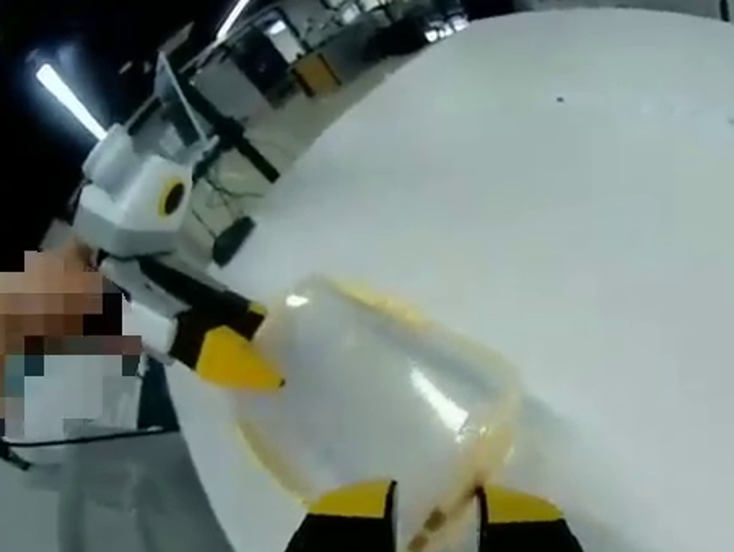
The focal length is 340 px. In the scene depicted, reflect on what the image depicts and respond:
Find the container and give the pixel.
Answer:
[370, 401]

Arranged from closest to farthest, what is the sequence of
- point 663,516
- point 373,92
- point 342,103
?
1. point 663,516
2. point 373,92
3. point 342,103

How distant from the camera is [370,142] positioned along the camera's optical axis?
52.3cm

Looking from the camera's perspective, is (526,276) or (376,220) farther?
(376,220)

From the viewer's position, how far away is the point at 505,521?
66 millimetres

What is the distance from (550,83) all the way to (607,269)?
0.331 meters

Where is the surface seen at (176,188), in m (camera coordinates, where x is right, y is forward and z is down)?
(-0.131, 0.204, -0.062)

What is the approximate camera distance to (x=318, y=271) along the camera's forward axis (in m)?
0.377

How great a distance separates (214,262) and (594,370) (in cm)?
63.6

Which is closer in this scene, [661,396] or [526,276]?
[661,396]

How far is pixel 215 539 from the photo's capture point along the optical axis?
0.842 ft

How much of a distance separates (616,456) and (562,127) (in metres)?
0.321

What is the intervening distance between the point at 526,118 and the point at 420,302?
0.866 ft

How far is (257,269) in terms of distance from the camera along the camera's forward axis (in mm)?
476

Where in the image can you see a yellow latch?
(443,526)

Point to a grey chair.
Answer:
[117, 523]

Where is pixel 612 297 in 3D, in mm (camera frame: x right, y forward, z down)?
(153, 177, 9)

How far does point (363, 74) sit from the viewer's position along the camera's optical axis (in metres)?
4.244

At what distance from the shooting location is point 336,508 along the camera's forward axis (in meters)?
0.079

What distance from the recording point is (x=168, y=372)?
0.502 metres
